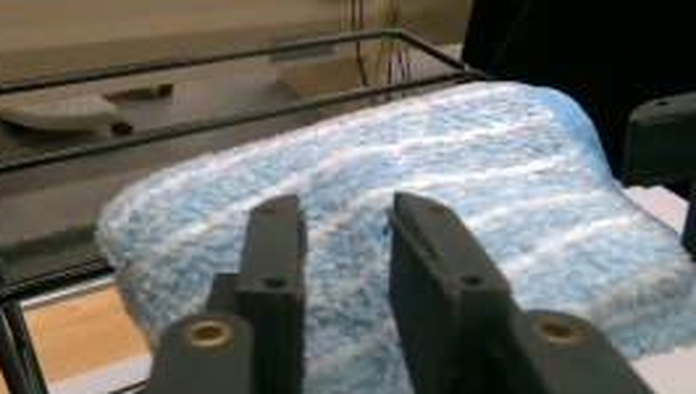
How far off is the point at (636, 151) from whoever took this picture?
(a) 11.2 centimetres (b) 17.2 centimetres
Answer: (b)
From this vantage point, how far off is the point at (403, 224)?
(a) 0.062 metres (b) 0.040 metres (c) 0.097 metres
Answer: (c)
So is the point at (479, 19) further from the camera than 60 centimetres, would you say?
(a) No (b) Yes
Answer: (b)
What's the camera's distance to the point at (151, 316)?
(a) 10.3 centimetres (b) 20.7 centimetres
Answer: (a)
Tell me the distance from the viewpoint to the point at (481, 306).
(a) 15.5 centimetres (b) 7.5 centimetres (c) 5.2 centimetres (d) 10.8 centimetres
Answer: (b)
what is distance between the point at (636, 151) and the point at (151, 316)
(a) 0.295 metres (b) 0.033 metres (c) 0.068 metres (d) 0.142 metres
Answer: (d)
